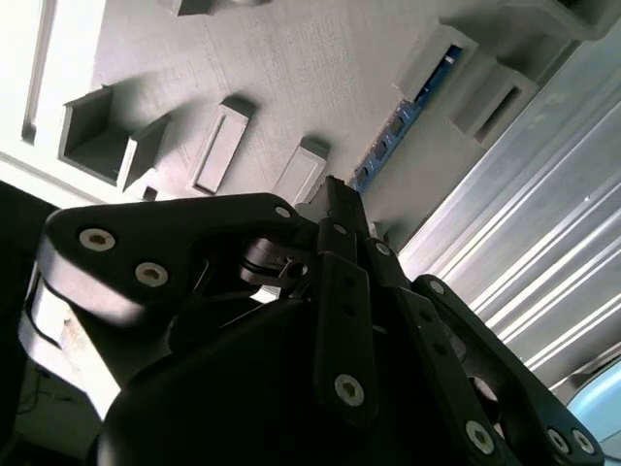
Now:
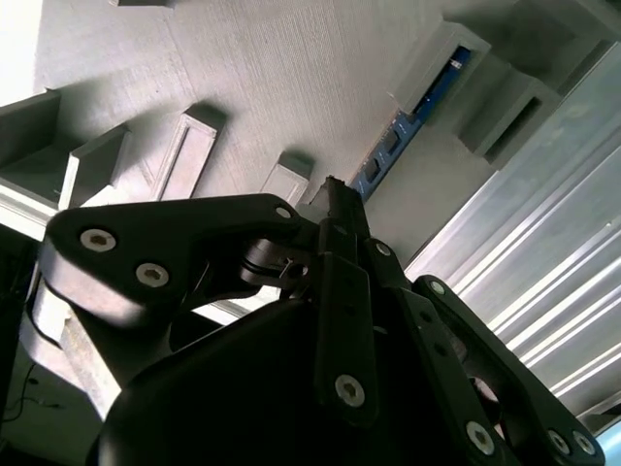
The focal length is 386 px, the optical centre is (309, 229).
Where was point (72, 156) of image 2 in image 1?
[131, 140]
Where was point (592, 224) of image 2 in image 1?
[572, 198]
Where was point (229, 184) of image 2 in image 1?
[256, 166]
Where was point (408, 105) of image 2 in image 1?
[411, 94]
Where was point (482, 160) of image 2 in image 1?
[474, 140]
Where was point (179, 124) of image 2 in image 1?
[216, 113]
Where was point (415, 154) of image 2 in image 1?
[417, 138]
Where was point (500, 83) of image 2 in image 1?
[488, 76]
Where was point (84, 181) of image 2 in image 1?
[137, 162]
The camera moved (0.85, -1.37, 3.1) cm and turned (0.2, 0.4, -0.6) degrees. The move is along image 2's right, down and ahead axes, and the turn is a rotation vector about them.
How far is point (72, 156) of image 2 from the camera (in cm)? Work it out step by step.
Match in image 1: (131, 140)
Lens distortion: small
With the camera's turn undone = (131, 140) rotated by (-0.2, -0.4, 0.6) degrees = (129, 139)
Shift in x = 129 - 72 = 57 px
Pixels from centre = 129 - 309 = -180 px
Depth = (focal length · move right - pixels from centre · move ahead) / shift = (386 · 0.85 - (-180) · 3.1) / 57 = (328.1 - (-558)) / 57 = 886.1 / 57 = 15.5 cm
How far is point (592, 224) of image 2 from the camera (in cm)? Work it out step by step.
Match in image 1: (572, 198)
Lens distortion: small
With the camera's turn undone = (572, 198) rotated by (-0.2, -0.4, 0.6) degrees = (568, 202)
Shift in x = 568 - 592 = -24 px
Pixels from centre = 568 - 309 = 259 px
Depth = (focal length · move right - pixels from centre · move ahead) / shift = (386 · 0.85 - 259 · 3.1) / (-24) = (328.1 - 802.9) / (-24) = -474.8 / (-24) = 19.8 cm
